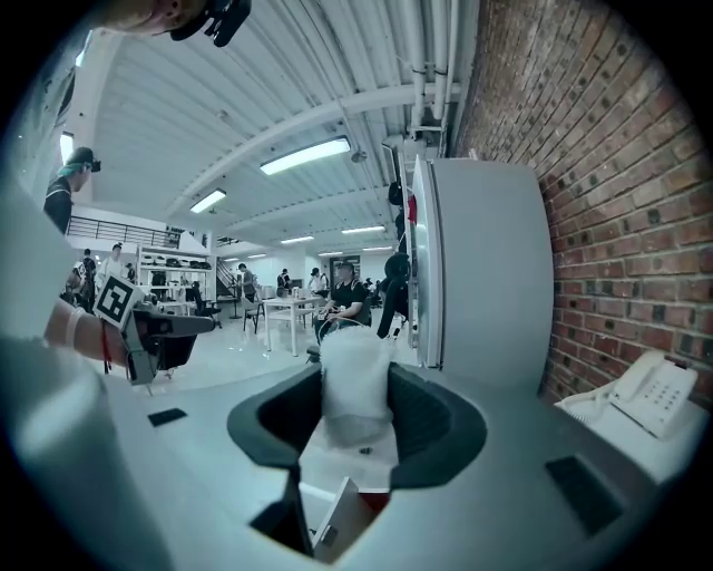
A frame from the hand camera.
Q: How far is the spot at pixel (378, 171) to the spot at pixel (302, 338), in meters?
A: I'd say 3.19 m.
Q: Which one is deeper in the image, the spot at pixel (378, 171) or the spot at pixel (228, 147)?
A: The spot at pixel (378, 171) is the more distant one.
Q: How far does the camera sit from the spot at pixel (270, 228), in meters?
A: It's roughly 3.82 m from the lens.
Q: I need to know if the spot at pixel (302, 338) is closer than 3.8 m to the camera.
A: yes
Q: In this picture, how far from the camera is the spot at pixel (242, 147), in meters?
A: That's 1.55 m.
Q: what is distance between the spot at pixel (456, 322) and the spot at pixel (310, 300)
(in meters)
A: Just about 2.22 m.
